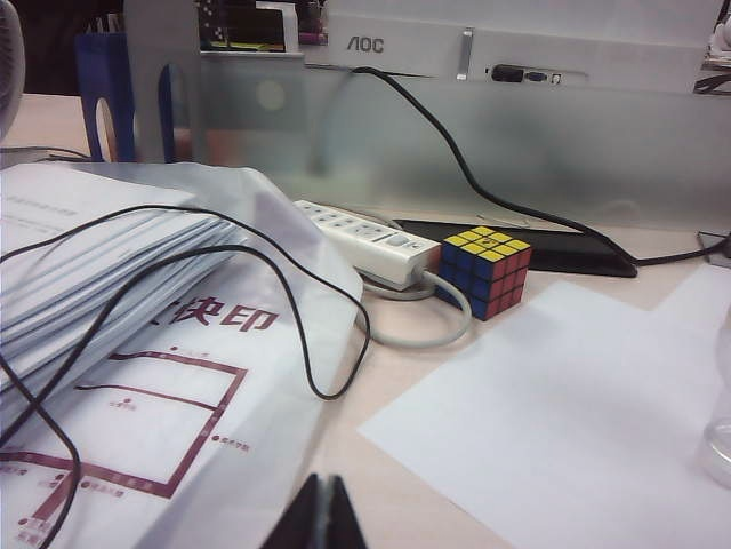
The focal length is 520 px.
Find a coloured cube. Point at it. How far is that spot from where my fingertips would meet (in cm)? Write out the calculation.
Where the fingertips would meet: at (324, 483), depth ≈ 9.5 cm
Coloured cube: at (486, 262), depth ≈ 42.8 cm
Forward = object depth − fingertip depth = 42.8 − 9.5 = 33.3 cm
Right of the fingertips ≈ 10.1 cm
Down from the fingertips ≈ -4.9 cm
Distance = √(forward² + right² + down²) = √(33.3² + 10.1² + (-4.9)²) = 35.1 cm
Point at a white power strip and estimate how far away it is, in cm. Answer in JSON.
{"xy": [392, 256], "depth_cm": 46.1}
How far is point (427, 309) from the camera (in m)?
0.462
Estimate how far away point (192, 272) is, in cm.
39.7
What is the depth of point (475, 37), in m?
0.739
